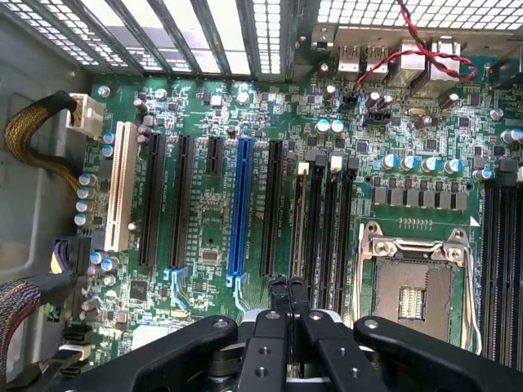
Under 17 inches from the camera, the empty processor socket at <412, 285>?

Yes.

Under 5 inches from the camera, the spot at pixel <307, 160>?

No.

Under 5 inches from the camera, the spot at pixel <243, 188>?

No.

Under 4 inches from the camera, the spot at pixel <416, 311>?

No.

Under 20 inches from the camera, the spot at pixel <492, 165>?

Yes.

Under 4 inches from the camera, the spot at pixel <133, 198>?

No.

